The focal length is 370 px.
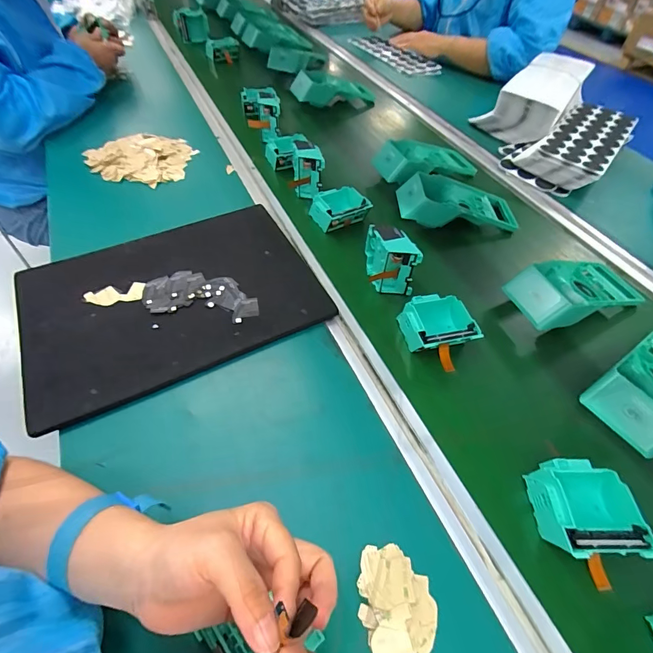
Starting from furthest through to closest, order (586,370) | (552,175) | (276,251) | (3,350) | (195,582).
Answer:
(3,350), (552,175), (276,251), (586,370), (195,582)

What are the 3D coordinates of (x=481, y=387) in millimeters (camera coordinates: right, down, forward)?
(175, 68, 419)

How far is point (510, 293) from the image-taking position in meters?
0.48

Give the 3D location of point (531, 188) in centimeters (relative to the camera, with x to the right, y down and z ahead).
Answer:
(37.3, -24.9, 68.1)

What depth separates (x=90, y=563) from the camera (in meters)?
0.23

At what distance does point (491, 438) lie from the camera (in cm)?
38.9

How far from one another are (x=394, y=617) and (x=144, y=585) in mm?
191

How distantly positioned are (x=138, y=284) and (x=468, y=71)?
3.354 feet

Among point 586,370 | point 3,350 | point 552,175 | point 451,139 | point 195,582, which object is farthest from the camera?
point 3,350

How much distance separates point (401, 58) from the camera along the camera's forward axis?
109.8 centimetres

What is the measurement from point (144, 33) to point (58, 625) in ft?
4.43

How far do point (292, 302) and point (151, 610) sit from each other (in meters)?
0.33

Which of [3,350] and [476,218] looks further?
[3,350]

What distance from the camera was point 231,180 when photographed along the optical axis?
69.0 centimetres

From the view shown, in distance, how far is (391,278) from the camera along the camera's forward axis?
19.53 inches

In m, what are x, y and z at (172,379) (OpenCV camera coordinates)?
(-0.167, 0.058, 0.403)

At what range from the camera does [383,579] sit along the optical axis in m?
0.30

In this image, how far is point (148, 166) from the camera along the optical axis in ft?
2.11

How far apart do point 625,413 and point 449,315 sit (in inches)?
7.79

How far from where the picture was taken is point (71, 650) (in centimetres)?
19.7

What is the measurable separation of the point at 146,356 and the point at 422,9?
1390 millimetres

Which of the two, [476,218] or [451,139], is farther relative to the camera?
[451,139]

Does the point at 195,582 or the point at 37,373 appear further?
the point at 37,373
